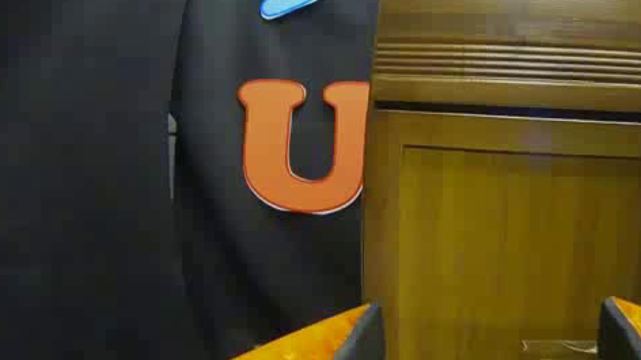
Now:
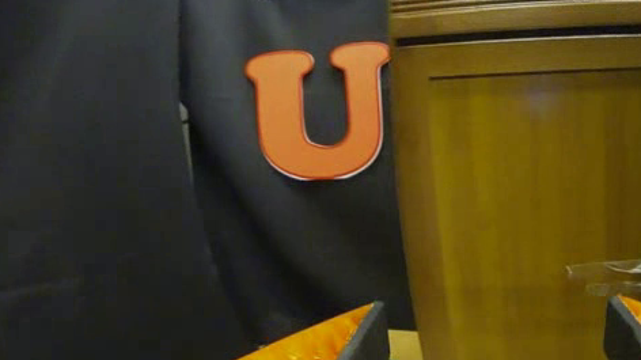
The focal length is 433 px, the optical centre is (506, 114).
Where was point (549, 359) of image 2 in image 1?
out of view
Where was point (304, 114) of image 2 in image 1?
[290, 146]
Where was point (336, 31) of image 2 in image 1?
[332, 67]
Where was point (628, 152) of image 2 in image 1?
[597, 238]
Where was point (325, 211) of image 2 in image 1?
[299, 241]
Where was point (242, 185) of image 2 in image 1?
[221, 205]
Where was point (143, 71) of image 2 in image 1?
[137, 80]
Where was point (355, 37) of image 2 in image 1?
[349, 75]
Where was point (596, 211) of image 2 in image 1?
[558, 292]
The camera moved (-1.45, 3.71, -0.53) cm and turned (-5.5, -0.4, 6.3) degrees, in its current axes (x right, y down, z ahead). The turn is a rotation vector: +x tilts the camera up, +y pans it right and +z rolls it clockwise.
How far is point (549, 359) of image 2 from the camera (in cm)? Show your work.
In image 1: out of view, so can't triangulate
Estimated depth ≈ 36.6 cm
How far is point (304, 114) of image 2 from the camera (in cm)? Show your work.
In image 1: (290, 146)
Lens distortion: too large to triangulate
Estimated depth ≈ 76.3 cm
